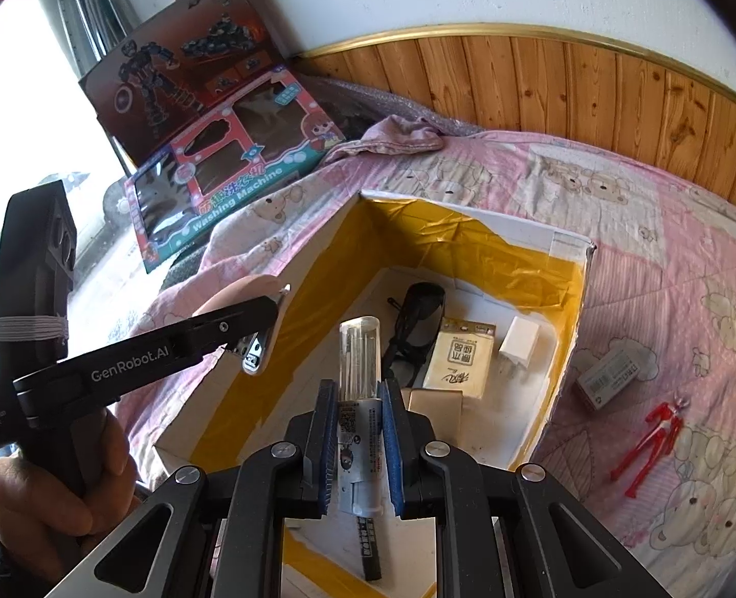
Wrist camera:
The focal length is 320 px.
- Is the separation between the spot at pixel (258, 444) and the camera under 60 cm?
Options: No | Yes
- Yes
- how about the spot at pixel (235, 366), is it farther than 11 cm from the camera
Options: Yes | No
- Yes
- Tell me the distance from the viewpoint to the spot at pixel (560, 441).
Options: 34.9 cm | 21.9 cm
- 21.9 cm
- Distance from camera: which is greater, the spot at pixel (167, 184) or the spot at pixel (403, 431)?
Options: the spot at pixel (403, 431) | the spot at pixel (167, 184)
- the spot at pixel (167, 184)
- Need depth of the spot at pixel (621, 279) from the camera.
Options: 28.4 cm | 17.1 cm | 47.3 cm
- 28.4 cm
